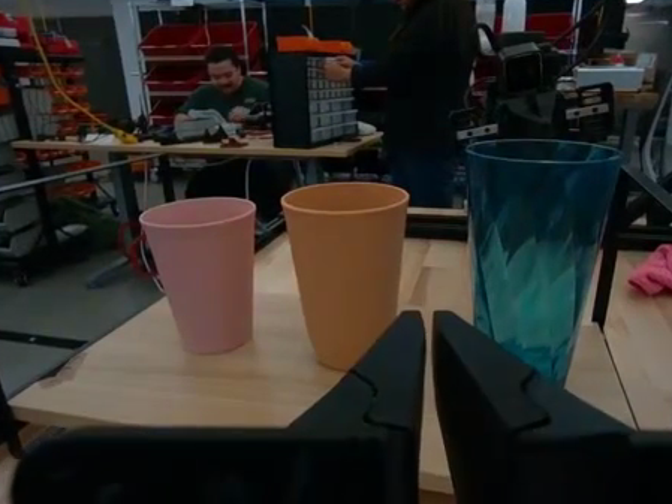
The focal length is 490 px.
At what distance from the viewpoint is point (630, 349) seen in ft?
1.390

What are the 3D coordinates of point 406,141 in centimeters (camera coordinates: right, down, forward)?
(25.0, -38.9, 169.1)

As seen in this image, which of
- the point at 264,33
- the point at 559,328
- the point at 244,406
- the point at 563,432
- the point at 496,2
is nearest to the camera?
the point at 563,432

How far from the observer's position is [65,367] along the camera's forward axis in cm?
38.4

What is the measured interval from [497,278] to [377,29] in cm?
455.3

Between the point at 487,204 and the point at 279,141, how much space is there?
192.8 centimetres

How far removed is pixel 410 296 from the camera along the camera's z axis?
1.831 feet

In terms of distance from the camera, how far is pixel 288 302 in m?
0.471

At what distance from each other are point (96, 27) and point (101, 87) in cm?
54.7

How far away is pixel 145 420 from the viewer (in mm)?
316

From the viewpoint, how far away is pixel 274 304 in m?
0.468

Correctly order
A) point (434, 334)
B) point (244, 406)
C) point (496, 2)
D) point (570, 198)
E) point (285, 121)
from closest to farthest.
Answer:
point (434, 334)
point (570, 198)
point (244, 406)
point (285, 121)
point (496, 2)

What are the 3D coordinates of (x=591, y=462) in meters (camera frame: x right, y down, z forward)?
(0.022, 0.018, 0.040)

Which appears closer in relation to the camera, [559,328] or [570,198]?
[570,198]

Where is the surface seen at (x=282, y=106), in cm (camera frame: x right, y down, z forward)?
(-21.7, -60.2, 205.3)

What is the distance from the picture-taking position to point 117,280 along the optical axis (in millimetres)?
2927

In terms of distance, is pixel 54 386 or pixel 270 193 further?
pixel 270 193

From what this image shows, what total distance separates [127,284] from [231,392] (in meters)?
2.731

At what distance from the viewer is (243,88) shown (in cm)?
269.7

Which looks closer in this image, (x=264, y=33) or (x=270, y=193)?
(x=270, y=193)

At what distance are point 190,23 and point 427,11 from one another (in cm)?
377.7

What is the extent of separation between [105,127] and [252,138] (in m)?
0.989

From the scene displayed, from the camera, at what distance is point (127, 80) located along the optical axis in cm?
480.6
